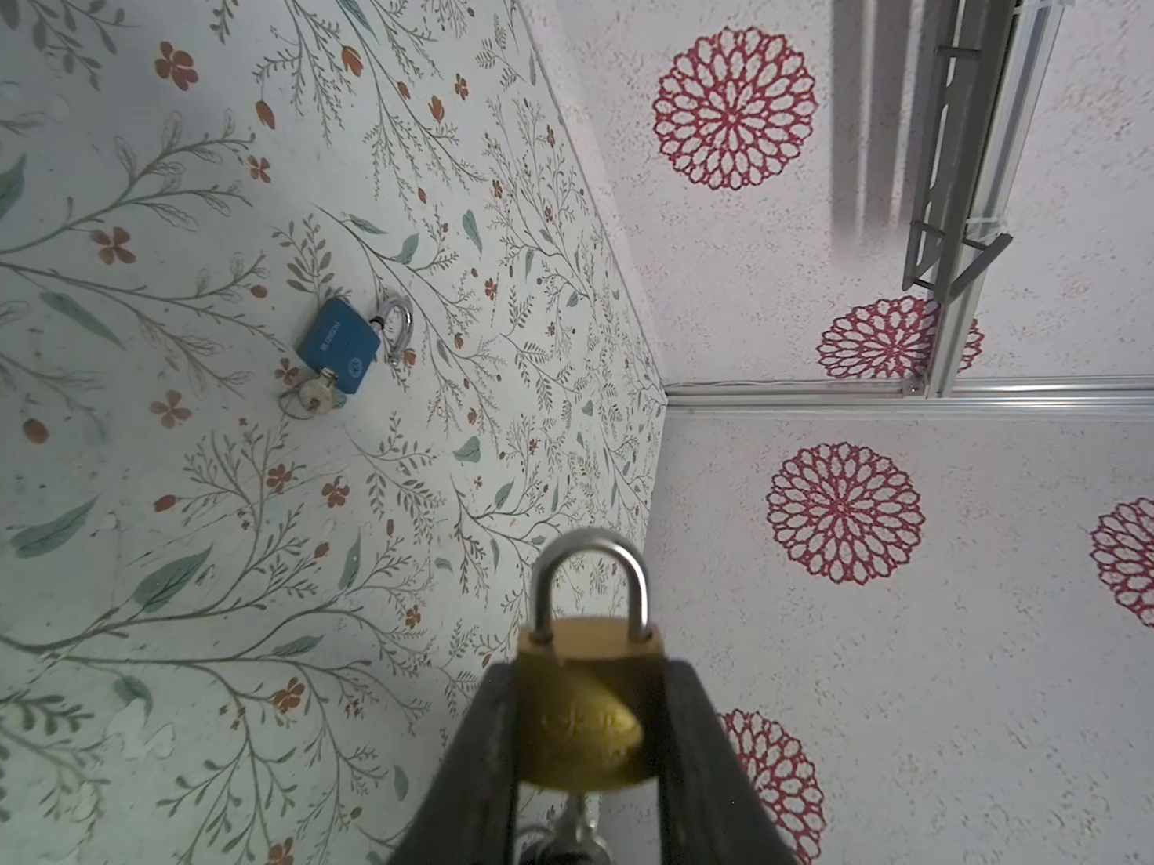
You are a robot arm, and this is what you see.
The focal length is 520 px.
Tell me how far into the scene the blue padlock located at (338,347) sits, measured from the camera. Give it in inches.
I'd say 11.1 in.

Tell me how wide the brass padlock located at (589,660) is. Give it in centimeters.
It measures about 2.3 cm.

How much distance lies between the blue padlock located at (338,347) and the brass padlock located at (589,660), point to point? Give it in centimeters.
My estimate is 24.9 cm.

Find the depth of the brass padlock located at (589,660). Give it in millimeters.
Approximately 81 mm.

